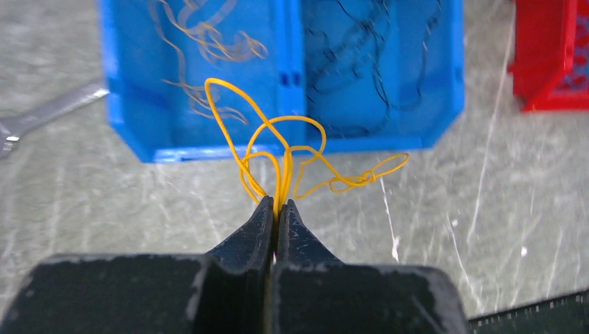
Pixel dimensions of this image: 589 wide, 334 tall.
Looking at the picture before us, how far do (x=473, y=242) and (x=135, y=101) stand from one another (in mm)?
429

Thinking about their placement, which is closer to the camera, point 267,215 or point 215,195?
point 267,215

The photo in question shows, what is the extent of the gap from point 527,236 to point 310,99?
34.2 centimetres

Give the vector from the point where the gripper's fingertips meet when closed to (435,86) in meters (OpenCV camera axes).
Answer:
(0.142, -0.096, 0.136)

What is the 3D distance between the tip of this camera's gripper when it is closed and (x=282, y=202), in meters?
0.017

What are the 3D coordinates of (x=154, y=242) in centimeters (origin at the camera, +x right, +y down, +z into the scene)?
(-17.0, 8.9, 36.3)

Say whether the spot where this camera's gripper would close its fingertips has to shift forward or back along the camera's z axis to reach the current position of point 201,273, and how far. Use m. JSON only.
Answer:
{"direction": "back", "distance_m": 0.116}

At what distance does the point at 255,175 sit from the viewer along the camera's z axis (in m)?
0.366

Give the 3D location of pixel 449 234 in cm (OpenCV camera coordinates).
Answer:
(20.3, 8.5, 38.8)

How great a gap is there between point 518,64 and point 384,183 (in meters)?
0.218

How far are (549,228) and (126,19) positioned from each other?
1.803ft

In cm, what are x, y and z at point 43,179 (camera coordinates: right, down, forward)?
(-29.5, 1.2, 34.9)

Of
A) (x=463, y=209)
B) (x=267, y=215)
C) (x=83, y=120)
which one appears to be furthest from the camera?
(x=463, y=209)

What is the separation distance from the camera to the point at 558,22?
1.019 ft

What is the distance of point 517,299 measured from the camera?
1.318 feet

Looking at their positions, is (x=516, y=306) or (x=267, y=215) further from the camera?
(x=516, y=306)

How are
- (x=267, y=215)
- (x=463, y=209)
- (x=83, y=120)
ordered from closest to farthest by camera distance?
(x=267, y=215), (x=83, y=120), (x=463, y=209)

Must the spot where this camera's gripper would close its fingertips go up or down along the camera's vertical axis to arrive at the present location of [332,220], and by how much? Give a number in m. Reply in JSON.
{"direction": "down", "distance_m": 0.048}

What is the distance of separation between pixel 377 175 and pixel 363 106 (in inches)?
3.41

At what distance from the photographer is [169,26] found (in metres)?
0.342

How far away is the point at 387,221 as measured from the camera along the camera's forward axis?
381 mm

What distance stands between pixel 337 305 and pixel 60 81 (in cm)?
43.0

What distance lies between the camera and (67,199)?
0.353 m

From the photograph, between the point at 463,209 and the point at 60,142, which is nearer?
the point at 60,142

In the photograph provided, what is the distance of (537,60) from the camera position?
0.337 meters

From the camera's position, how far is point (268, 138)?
32.5 centimetres

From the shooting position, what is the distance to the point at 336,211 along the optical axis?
1.233 ft
